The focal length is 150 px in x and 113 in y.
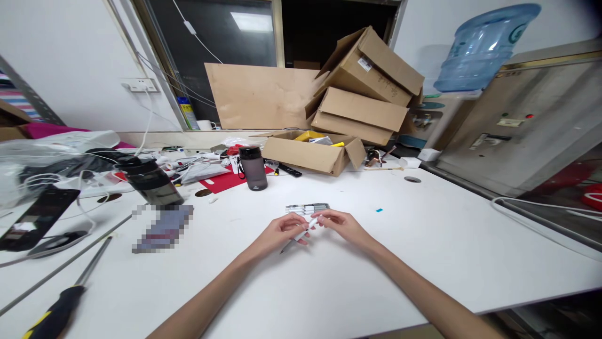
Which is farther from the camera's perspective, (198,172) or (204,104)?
(204,104)

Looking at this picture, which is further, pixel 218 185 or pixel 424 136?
pixel 424 136

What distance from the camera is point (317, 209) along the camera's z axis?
0.481m

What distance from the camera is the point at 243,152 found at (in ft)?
1.575

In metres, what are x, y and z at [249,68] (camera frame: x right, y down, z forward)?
(-0.375, -0.843, 0.946)

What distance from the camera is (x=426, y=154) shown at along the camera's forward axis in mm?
822

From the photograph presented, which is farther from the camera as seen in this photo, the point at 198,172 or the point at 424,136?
the point at 424,136

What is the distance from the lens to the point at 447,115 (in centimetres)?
81.1

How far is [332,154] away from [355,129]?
351 millimetres

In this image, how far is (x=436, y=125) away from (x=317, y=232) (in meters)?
1.041

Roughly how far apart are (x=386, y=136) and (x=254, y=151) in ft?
2.345

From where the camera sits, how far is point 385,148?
44.09 inches

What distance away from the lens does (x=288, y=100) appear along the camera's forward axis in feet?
3.495

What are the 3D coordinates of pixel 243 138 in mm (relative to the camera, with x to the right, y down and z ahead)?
(-444, -269, 1020)

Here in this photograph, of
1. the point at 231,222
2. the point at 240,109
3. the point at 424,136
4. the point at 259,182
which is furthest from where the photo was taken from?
the point at 240,109

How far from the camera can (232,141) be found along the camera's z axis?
97.9cm

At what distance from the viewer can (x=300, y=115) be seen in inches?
44.36

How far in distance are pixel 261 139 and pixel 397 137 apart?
103.8 centimetres

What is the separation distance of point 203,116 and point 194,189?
0.871 metres

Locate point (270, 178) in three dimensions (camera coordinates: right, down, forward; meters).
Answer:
(-0.168, 0.066, 0.679)

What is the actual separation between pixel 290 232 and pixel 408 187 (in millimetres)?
556

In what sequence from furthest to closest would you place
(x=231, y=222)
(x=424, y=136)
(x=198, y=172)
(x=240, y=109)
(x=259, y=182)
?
(x=240, y=109)
(x=424, y=136)
(x=198, y=172)
(x=259, y=182)
(x=231, y=222)

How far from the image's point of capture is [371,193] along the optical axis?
0.572 meters
